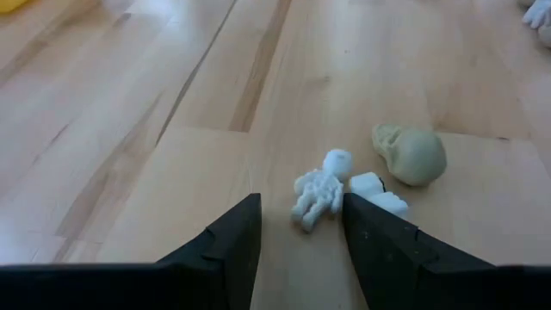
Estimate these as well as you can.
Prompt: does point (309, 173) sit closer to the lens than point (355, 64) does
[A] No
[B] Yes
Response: B

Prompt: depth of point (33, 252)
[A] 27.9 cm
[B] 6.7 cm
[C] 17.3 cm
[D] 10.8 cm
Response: D

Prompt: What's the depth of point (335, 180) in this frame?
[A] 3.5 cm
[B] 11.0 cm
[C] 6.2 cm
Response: B

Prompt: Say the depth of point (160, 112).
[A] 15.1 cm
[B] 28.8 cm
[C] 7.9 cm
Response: A

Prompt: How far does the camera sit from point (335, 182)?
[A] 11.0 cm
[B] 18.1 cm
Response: A

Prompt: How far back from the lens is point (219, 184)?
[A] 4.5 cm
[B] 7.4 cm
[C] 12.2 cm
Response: C

